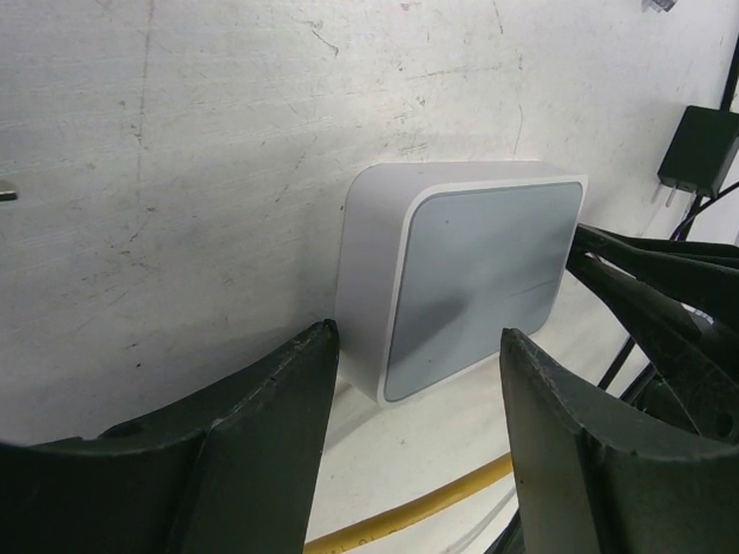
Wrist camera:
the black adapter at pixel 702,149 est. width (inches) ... 1.5
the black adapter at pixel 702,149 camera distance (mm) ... 315
